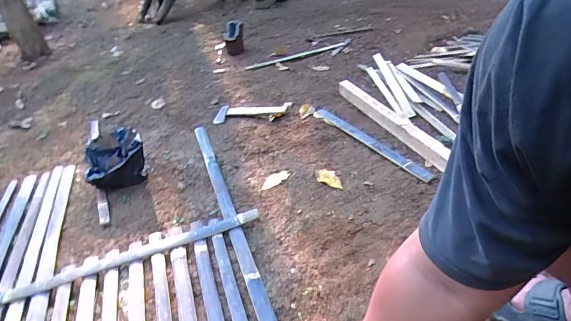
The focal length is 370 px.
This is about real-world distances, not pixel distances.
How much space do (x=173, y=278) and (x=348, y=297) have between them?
0.364 m

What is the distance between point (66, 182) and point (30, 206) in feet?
0.387

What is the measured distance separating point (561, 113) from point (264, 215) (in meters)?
0.755

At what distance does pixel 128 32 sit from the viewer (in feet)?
8.290

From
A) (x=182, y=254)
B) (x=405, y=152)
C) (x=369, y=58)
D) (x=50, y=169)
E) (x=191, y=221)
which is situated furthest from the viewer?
(x=369, y=58)

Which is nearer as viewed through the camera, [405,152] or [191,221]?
[191,221]

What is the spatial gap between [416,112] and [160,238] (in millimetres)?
801

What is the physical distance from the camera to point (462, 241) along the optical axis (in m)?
0.299

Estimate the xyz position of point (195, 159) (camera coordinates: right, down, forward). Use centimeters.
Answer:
(-28.1, -0.5, 116.2)

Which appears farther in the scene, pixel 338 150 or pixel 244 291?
pixel 338 150

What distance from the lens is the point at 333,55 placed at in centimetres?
163.3

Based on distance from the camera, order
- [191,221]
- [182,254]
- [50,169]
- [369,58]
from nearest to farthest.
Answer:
[182,254] < [191,221] < [50,169] < [369,58]

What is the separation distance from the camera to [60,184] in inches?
44.88

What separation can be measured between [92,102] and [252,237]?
116.8 centimetres

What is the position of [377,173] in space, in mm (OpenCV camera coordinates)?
(239, 35, 971)

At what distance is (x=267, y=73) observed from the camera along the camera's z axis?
1609 millimetres

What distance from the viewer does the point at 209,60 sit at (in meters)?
1.900

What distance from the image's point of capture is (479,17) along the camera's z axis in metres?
1.697

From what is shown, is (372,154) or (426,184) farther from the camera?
(372,154)

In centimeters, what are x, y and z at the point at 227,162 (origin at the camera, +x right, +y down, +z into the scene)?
(-17.3, 0.6, 111.7)

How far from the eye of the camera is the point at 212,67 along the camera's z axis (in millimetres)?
1800

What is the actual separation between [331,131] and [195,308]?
0.654 meters

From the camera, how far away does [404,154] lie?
3.298 ft
